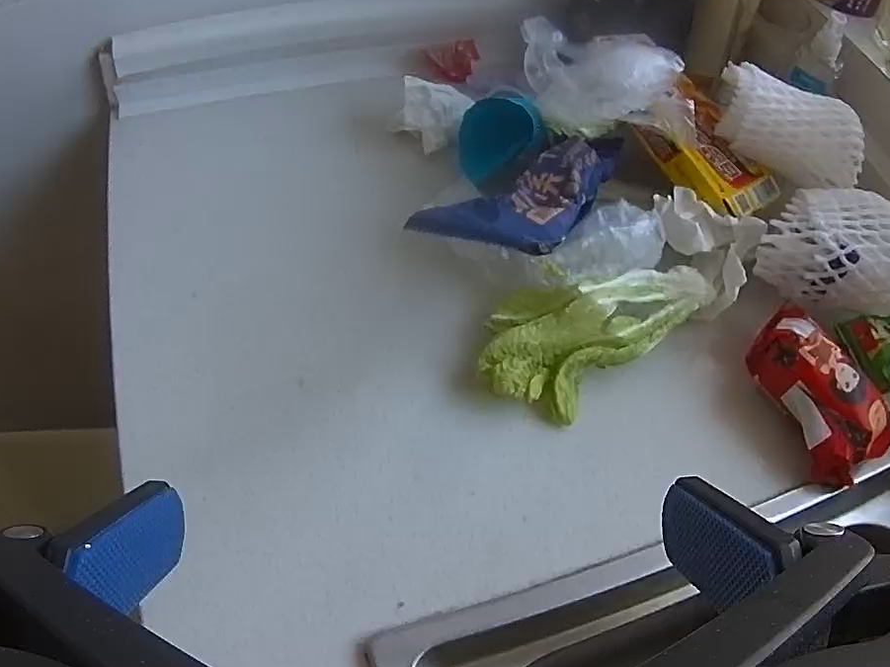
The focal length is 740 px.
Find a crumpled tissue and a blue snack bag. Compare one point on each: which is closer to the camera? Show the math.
Crumpled tissue: at (428, 111), depth ≈ 50.9 cm
Blue snack bag: at (522, 209), depth ≈ 36.1 cm
Comparison: 36.1 < 50.9
Closer: blue snack bag
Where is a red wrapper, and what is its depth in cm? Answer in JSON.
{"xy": [818, 392], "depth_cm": 38.1}
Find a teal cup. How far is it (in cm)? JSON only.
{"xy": [497, 135], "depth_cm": 48.9}
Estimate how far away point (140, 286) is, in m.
0.435
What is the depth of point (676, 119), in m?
0.449
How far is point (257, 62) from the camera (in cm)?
54.7
